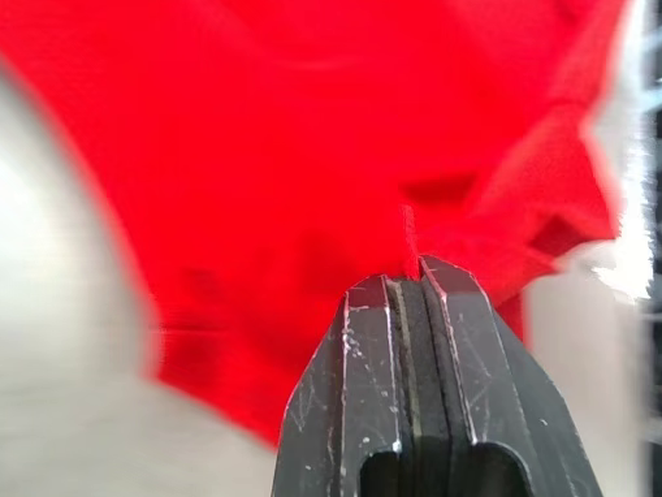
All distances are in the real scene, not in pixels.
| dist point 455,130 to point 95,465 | 0.147 m. |
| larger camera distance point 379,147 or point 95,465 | Point 379,147. |
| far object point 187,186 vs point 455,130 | Point 455,130. |
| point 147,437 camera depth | 0.110 m. |
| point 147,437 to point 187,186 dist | 0.057 m. |
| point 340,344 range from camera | 0.067 m. |
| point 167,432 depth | 0.112 m. |
